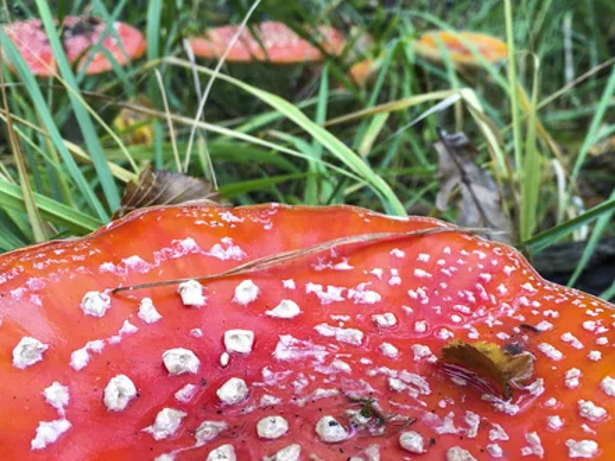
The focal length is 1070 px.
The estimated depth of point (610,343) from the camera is 419 millimeters.
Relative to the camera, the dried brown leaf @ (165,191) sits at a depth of 506 millimeters.
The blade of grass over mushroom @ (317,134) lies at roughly 545 millimeters from the camera.
